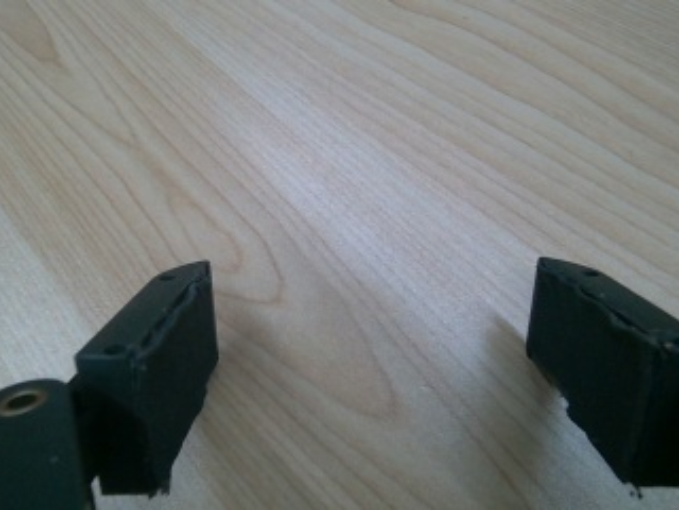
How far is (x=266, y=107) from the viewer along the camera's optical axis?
14.3cm

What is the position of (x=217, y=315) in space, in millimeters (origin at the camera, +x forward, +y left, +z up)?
(110, 29, -14)

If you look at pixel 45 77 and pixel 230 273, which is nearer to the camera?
pixel 230 273

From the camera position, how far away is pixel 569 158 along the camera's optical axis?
134 millimetres

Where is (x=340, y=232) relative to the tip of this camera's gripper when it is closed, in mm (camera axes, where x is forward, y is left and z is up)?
(8, 7, 12)

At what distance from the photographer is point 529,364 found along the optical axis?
0.104 metres

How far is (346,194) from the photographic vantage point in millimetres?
127

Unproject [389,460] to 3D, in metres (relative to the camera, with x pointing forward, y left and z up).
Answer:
(0.094, -0.010, -0.042)

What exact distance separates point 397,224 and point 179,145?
0.068 m

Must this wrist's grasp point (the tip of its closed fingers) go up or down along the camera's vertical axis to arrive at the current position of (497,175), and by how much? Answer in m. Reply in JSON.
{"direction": "up", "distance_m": 0.029}

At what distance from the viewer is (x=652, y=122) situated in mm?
141

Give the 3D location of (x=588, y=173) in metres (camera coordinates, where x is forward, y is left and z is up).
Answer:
(0.131, -0.071, 0.023)

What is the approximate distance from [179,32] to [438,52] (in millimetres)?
90

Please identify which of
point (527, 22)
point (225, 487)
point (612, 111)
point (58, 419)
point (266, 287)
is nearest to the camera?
point (58, 419)

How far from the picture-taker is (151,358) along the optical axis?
0.063 metres

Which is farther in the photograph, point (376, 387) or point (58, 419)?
point (376, 387)

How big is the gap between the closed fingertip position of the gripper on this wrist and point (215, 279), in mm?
39

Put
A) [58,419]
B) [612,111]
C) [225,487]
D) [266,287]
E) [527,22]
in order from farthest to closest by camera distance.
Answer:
[527,22]
[612,111]
[266,287]
[225,487]
[58,419]

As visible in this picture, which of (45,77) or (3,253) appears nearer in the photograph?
(3,253)

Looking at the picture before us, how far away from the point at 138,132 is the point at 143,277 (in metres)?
0.050

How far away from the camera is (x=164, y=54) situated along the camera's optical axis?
15.5 centimetres

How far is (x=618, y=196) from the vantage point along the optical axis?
5.02 inches

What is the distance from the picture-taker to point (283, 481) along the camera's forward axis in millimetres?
92

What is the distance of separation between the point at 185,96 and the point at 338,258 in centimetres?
7.5

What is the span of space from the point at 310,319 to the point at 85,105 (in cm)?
10.1

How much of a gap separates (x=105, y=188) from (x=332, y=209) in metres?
0.064

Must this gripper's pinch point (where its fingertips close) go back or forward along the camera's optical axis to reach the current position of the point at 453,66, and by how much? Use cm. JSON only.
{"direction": "forward", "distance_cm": 4.1}
